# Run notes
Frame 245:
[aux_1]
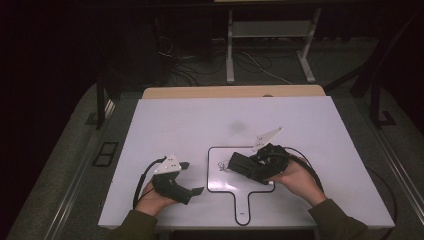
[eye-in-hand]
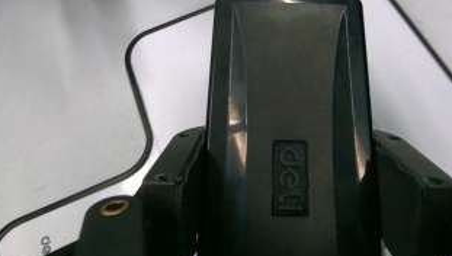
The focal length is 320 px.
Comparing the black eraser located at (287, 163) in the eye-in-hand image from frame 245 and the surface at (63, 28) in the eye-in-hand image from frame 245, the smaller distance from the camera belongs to the black eraser located at (287, 163) in the eye-in-hand image from frame 245.
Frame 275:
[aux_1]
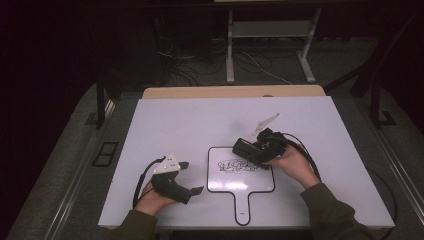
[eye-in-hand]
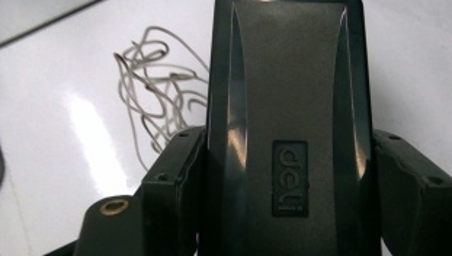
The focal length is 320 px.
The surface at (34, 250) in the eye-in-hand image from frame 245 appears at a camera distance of 160 mm.
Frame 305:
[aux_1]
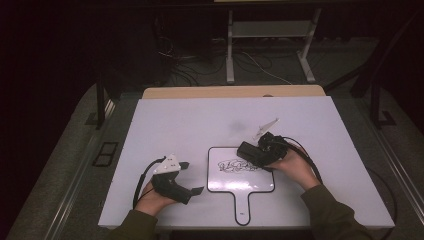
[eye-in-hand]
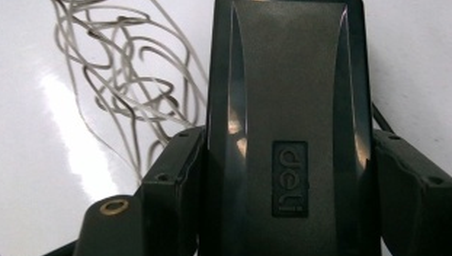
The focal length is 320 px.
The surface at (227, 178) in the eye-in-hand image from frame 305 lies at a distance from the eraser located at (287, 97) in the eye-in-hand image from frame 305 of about 26 mm.
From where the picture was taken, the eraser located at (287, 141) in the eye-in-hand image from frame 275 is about 78 mm away.
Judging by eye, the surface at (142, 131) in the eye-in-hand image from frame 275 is 155 mm from the camera.
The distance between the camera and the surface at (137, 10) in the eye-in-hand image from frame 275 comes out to 178 mm.
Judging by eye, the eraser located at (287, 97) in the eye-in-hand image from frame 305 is 82 mm from the camera.
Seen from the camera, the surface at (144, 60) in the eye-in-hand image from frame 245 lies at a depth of 192 mm.
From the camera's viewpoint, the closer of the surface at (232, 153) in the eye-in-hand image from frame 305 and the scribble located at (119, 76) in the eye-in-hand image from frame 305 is the surface at (232, 153) in the eye-in-hand image from frame 305.
